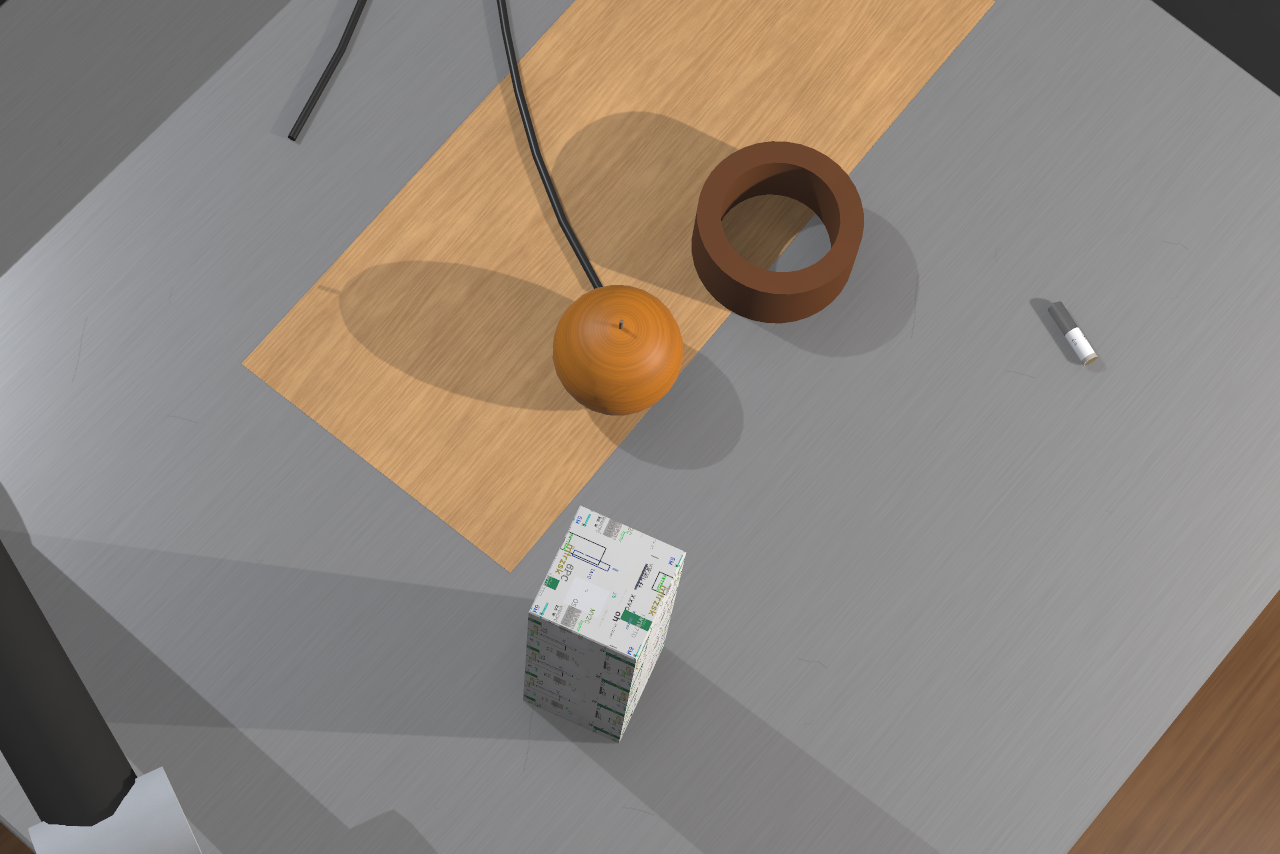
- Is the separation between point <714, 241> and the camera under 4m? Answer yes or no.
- yes
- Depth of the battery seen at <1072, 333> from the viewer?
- The depth is 1.74m.
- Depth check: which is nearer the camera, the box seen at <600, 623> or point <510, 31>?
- the box seen at <600, 623>
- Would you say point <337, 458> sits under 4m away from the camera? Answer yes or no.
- yes
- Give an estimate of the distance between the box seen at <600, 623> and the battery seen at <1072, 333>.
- Looks like 0.44m.
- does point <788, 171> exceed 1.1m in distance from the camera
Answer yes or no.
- yes
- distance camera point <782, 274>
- It's about 1.70m away.
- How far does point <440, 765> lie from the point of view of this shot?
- 1.63m from the camera.
